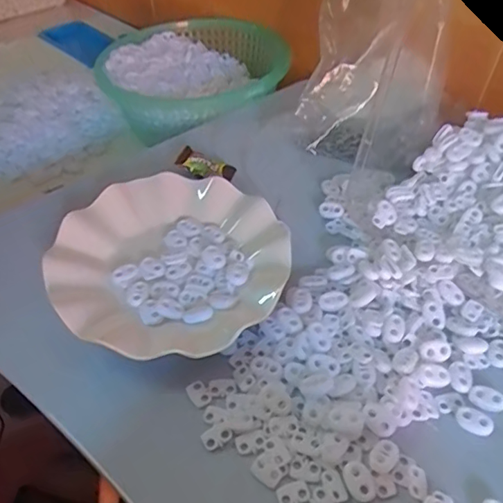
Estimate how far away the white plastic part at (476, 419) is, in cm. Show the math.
Edge pixels: (456, 412), (492, 430)
Physical size ≈ 2.6 cm
Apparent size = √((492 − 456)² + (430 − 412)²) = 40 px
Focal length ≈ 520 px
Distance = focal length × physical size ÷ apparent size = 520 × 2.6 ÷ 40 = 33.8 cm
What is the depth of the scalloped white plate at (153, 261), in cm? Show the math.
Edge pixels: (42, 262), (292, 262)
Physical size ≈ 19.4 cm
Apparent size = 292 − 42 = 250 px
Distance = focal length × physical size ÷ apparent size = 520 × 19.4 ÷ 250 = 40.4 cm
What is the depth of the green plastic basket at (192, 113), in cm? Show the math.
Edge pixels: (116, 103), (274, 32)
Physical size ≈ 21.9 cm
Apparent size = √((274 − 116)² + (103 − 32)²) = 173 px
Distance = focal length × physical size ÷ apparent size = 520 × 21.9 ÷ 173 = 65.8 cm
